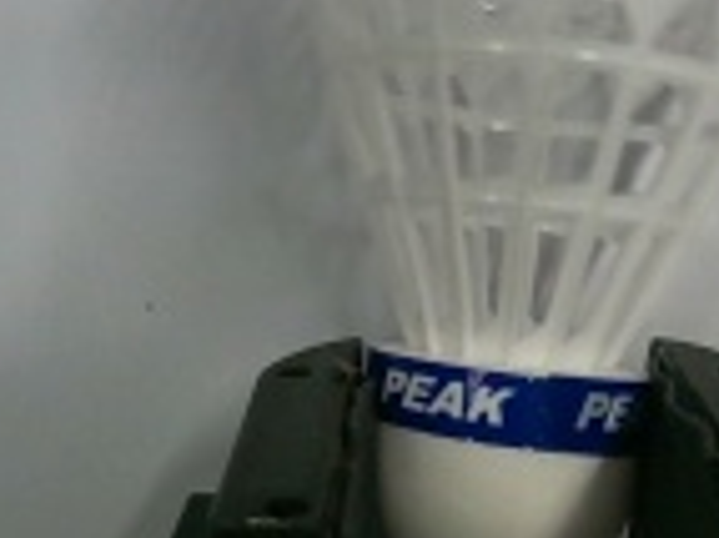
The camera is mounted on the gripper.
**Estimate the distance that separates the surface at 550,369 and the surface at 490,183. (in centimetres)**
Roughly 1.4cm.

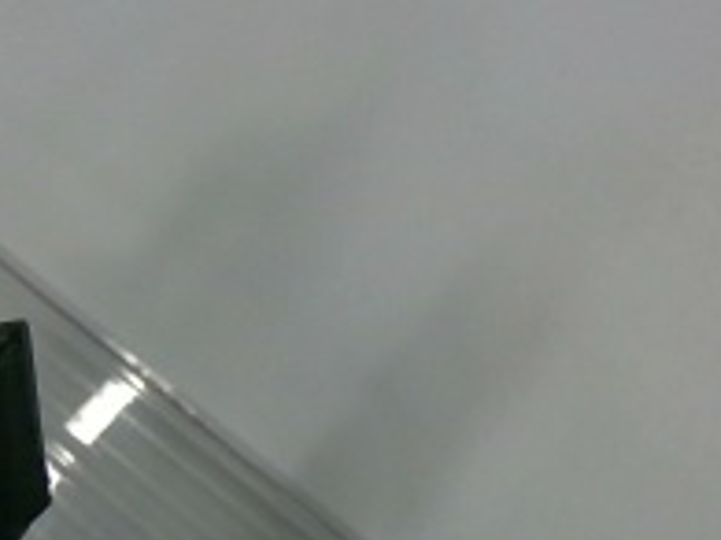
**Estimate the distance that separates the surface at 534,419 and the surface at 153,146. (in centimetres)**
Roughly 15.4cm.

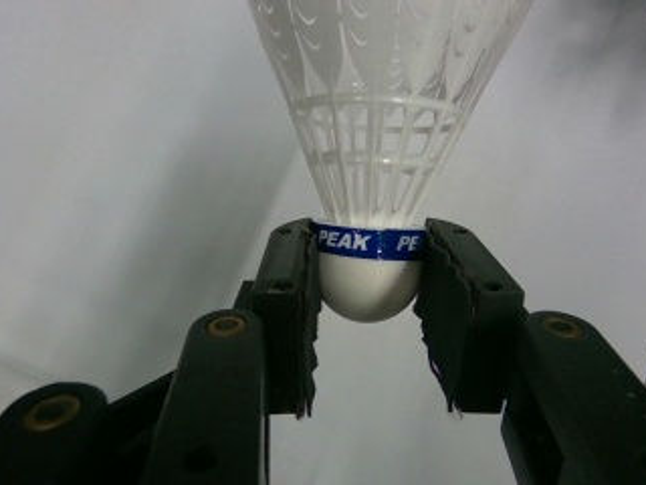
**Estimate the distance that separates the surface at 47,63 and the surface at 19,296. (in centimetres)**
Roughly 13.0cm.

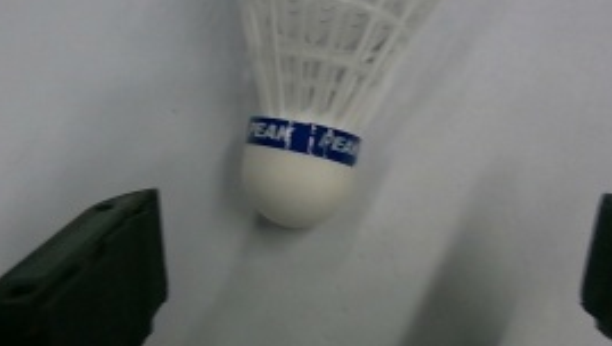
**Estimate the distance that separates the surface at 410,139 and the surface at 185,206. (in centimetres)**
Roughly 6.0cm.

